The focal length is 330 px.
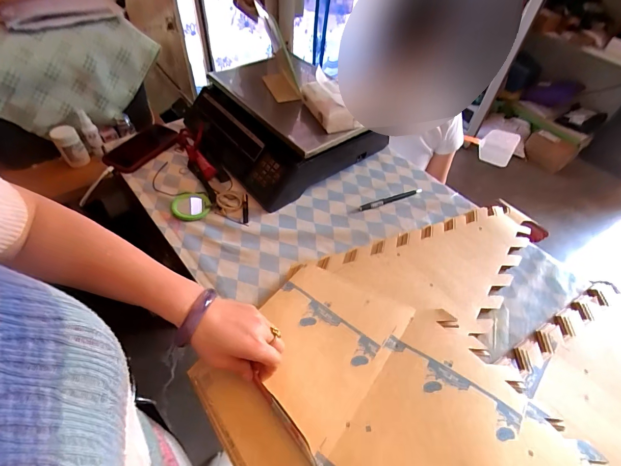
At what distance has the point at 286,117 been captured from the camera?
0.75 metres

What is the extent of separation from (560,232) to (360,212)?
6.901ft

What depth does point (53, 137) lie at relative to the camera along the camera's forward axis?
80.3 cm

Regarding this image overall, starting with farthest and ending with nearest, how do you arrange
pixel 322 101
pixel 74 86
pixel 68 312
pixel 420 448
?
1. pixel 74 86
2. pixel 322 101
3. pixel 420 448
4. pixel 68 312

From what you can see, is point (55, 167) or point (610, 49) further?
point (610, 49)

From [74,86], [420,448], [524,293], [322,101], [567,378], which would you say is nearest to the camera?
[420,448]

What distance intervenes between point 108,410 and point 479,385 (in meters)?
0.40

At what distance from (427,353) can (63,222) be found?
46.0 cm

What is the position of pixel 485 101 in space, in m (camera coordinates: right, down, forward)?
(1.119, -0.842, 2.101)

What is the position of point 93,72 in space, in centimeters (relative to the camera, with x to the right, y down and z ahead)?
(-53.4, -39.4, 80.7)

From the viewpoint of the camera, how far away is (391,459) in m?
0.35

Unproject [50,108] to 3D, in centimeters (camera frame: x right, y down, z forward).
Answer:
(-63.0, -30.2, 79.8)

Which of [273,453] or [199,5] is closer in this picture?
[273,453]

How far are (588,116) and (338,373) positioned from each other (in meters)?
2.63

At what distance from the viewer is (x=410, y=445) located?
0.36m

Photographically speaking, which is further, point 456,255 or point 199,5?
point 199,5

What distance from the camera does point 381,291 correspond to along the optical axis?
0.51 m

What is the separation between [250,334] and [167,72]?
1.63m

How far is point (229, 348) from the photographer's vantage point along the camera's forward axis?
0.35 meters

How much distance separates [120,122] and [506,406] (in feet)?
3.44

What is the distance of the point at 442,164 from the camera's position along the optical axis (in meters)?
1.02

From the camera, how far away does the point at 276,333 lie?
0.39 m

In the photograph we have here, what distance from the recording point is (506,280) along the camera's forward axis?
547 millimetres
